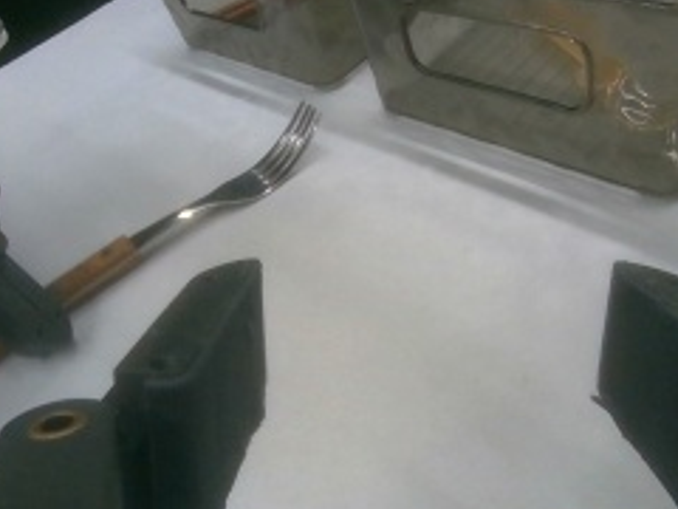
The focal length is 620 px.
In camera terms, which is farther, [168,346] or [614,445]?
[614,445]

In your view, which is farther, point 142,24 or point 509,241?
point 142,24

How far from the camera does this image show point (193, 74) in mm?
392

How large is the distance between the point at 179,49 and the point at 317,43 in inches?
5.85

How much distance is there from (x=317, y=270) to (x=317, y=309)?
0.020m

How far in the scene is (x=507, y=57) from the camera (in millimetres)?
249

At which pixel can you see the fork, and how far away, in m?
(111, 264), 0.278 m

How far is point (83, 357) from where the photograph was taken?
255 millimetres

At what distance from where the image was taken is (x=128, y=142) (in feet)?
1.179

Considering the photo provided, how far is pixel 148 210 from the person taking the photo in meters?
0.309

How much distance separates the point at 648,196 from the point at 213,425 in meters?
0.201

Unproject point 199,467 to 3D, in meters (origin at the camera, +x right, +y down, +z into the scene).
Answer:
(-0.016, 0.024, 0.070)

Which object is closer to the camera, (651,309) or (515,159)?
(651,309)

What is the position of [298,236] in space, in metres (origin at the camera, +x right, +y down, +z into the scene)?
(-0.017, -0.008, 0.265)

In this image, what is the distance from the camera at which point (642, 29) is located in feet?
0.572

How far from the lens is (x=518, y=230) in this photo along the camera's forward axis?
0.230 m

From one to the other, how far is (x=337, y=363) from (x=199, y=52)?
0.899 feet

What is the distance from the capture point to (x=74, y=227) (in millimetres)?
319
